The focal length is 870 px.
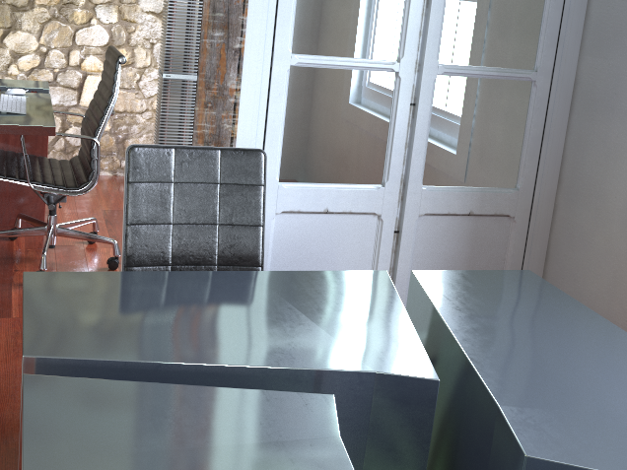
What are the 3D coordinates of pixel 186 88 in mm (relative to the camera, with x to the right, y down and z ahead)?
(-416, -481, 2820)

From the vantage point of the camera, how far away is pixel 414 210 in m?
3.23

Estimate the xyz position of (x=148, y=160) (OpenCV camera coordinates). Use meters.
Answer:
(-0.49, -0.22, 2.54)

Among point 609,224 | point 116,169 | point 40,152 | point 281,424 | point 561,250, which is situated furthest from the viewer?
point 116,169

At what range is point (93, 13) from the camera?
5.45 m

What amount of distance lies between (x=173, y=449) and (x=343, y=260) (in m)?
1.79

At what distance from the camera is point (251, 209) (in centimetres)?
265

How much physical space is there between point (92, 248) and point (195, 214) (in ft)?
6.35

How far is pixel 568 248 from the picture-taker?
3347 millimetres

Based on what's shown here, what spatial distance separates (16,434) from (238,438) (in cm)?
141

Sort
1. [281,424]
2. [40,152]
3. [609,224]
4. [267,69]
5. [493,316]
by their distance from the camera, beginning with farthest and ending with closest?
[40,152], [609,224], [267,69], [493,316], [281,424]

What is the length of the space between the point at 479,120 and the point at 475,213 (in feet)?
1.15

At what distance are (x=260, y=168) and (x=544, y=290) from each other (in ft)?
2.91

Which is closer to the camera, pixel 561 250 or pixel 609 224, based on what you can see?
pixel 609 224

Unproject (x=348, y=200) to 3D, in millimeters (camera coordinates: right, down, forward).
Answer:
(125, -125, 3138)

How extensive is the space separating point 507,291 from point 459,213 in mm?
888

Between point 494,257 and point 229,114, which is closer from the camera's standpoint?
point 229,114

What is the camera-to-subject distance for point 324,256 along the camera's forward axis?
126 inches

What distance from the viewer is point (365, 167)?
3.13 metres

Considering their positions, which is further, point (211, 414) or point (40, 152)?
point (40, 152)

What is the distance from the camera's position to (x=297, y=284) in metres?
2.31

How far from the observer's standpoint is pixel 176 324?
1972 millimetres

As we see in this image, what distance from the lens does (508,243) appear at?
135 inches
